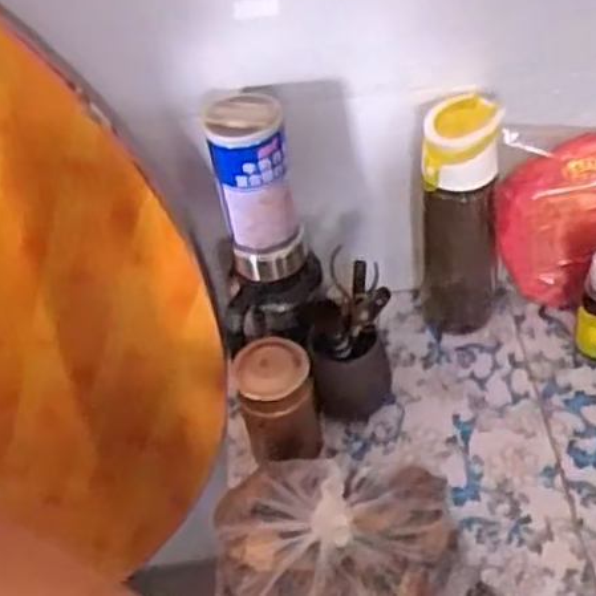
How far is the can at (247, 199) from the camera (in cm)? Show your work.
Opposite edges: (234, 91), (278, 281)
Actual size ≈ 17.2 cm
Apparent size = √((278 − 234)² + (281 − 91)²) = 195 px
Focal length ≈ 900 px
Depth = focal length × actual size / apparent size = 900 × 17.2 / 195 = 79.4 cm
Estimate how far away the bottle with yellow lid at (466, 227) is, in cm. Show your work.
Opposite edges: (463, 92), (455, 333)
Actual size ≈ 23.2 cm
Apparent size = √((463 − 455)² + (333 − 92)²) = 241 px
Depth = focal length × actual size / apparent size = 900 × 23.2 / 241 = 86.6 cm
